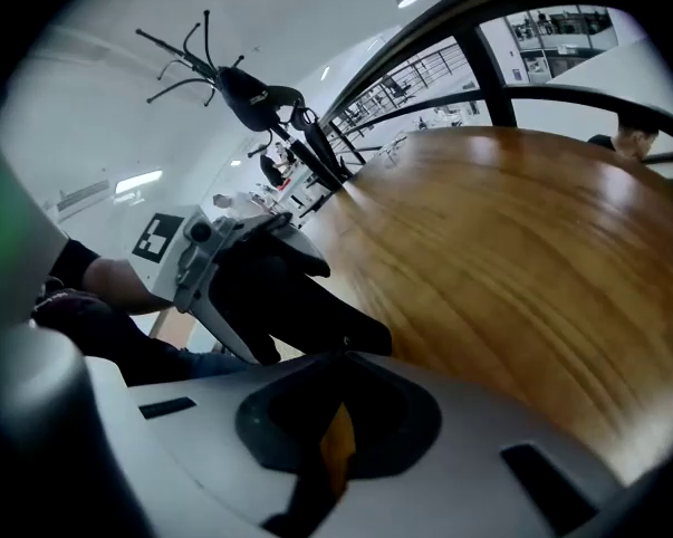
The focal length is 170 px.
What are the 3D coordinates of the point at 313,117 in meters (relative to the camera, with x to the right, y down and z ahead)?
(-0.175, -1.068, 0.947)

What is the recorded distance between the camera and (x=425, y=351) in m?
0.149

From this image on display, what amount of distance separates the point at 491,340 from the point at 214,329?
0.234 m

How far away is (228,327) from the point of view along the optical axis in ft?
0.361

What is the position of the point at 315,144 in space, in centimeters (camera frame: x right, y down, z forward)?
(-15.0, -84.7, 99.0)

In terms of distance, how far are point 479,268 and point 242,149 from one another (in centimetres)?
502.7

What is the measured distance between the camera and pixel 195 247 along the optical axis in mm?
130

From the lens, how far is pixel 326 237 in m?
0.447

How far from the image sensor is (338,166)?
3.813ft

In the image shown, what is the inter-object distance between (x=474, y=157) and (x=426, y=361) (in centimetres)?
34.6

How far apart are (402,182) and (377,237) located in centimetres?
15.6

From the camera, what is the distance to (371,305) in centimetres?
23.0

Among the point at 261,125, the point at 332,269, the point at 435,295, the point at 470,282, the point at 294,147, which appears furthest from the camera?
the point at 294,147

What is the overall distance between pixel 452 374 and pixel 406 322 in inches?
2.95

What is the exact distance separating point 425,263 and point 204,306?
9.65 inches

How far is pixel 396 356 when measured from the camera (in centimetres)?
16.6

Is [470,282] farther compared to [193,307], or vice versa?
[470,282]

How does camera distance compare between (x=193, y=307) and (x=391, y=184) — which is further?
(x=391, y=184)

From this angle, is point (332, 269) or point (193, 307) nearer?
point (193, 307)

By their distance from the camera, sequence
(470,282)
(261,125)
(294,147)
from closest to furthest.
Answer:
(470,282)
(261,125)
(294,147)

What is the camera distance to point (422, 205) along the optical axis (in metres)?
0.257

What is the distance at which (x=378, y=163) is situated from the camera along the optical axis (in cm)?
47.9

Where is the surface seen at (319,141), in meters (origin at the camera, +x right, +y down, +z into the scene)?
(-0.126, -0.908, 1.025)
